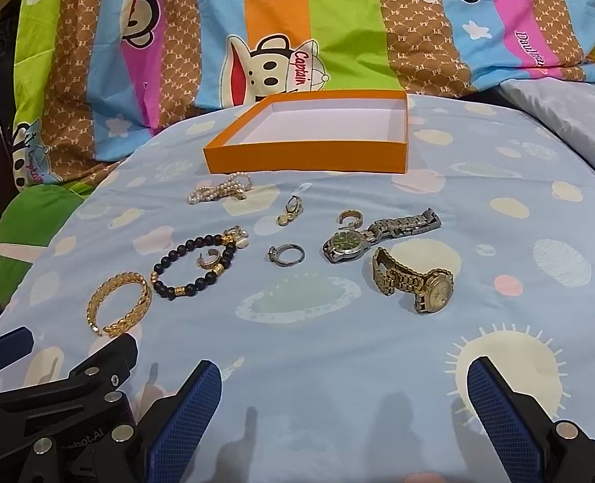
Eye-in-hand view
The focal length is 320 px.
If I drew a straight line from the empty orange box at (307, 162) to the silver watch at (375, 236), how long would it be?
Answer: about 12.2 centimeters
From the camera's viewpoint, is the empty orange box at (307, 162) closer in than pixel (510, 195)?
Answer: no
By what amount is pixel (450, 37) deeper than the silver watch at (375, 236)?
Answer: about 30.3 centimeters
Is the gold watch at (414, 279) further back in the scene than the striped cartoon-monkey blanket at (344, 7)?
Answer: no
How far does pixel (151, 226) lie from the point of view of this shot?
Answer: about 29.1 centimeters
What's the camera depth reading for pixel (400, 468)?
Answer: about 10.8 centimeters
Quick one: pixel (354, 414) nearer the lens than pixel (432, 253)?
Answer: yes
